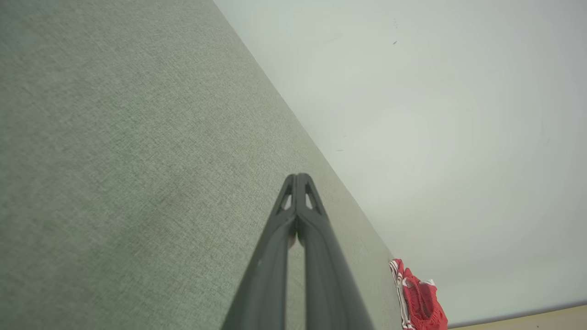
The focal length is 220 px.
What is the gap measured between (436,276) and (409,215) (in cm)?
40.7

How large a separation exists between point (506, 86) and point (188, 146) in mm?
745

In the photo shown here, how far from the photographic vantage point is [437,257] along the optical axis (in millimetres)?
890

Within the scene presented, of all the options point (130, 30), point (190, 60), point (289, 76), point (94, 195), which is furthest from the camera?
point (289, 76)

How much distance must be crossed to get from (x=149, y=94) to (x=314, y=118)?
18.92 inches

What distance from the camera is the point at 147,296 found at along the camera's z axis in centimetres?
13.6

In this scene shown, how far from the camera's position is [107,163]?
5.70 inches

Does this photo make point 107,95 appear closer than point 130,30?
Yes

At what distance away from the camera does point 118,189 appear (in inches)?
5.69

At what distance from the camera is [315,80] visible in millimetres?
572

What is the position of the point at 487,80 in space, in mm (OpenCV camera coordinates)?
(484, -236, 533)

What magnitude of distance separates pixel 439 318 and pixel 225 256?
551 millimetres

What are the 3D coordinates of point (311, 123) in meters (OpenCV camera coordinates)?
(0.052, -0.148, 0.634)

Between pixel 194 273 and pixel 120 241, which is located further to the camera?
pixel 194 273

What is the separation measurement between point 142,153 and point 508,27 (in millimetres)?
744

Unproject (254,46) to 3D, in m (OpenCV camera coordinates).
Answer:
(-0.095, -0.316, 0.539)

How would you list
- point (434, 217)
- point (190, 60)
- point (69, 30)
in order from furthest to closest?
1. point (434, 217)
2. point (190, 60)
3. point (69, 30)

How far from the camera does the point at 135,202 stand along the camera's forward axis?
0.150 metres

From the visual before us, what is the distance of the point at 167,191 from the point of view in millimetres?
171

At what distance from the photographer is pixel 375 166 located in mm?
692

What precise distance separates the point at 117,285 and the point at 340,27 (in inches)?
23.34

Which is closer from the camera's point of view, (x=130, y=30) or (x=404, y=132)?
(x=130, y=30)

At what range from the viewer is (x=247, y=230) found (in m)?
0.222
